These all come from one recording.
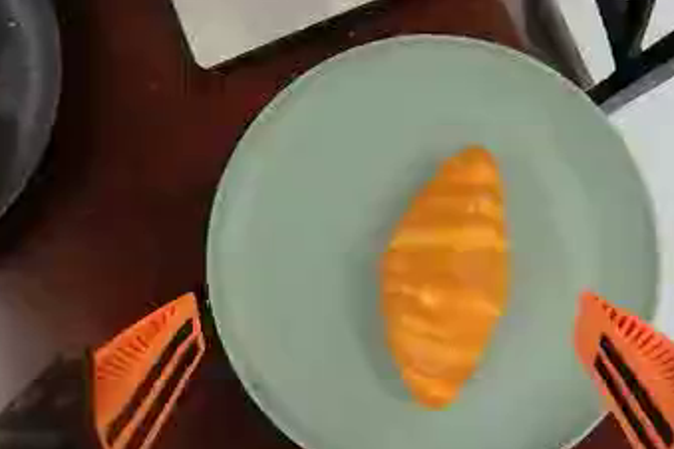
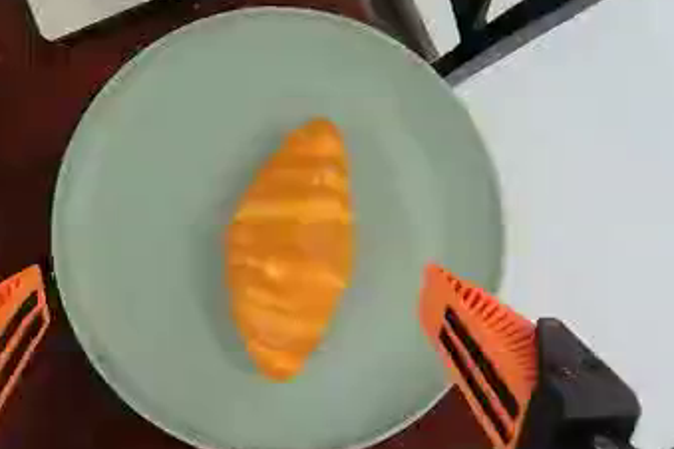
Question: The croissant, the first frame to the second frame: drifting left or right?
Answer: left

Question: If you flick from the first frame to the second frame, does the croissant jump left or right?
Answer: left

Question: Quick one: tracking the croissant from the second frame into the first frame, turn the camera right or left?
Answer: right

